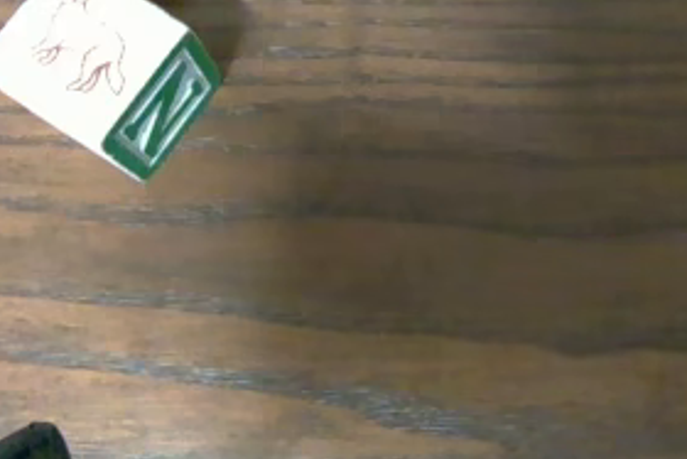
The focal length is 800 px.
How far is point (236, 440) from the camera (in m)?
0.167
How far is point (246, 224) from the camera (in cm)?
17.8
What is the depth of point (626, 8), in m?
0.196
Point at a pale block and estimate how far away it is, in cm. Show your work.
Pixel: (101, 65)
Opposite edges: (61, 128), (145, 1)
Apparent size = √((145 - 61)² + (128 - 1)²) = 152 px
Actual size ≈ 3.0 cm
Depth = focal length × actual size / apparent size = 800 × 3.0 / 152 = 15.8 cm
